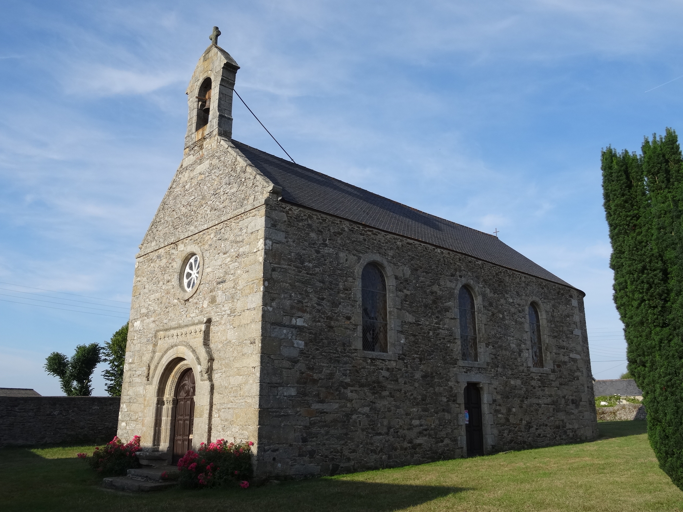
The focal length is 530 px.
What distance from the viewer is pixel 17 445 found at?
17000mm

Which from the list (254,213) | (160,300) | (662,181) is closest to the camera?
(662,181)

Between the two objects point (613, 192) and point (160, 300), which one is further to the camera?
point (160, 300)

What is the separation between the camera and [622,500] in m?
8.22

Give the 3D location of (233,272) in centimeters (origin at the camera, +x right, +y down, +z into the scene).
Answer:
(-241, 37, 1182)

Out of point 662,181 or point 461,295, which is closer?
point 662,181

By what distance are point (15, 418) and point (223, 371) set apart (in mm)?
10231

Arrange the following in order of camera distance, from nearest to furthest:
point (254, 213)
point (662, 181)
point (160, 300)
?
point (662, 181), point (254, 213), point (160, 300)

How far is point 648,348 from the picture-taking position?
26.1ft

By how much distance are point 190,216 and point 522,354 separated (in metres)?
11.0

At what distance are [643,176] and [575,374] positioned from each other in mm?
12590

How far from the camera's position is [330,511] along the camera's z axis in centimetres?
800

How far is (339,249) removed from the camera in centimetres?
1255

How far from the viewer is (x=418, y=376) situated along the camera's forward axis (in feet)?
44.0

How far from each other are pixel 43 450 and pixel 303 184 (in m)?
11.6

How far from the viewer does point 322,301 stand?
11820 millimetres

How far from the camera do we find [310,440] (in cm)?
1083

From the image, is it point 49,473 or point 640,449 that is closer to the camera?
point 49,473

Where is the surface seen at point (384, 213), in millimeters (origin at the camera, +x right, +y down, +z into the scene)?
(1287, -1248, 15781)

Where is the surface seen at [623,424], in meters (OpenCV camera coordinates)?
(14.05, 8.37, 26.45)

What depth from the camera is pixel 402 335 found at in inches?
526

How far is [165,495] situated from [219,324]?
3.56 metres

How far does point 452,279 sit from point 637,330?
7.26 meters
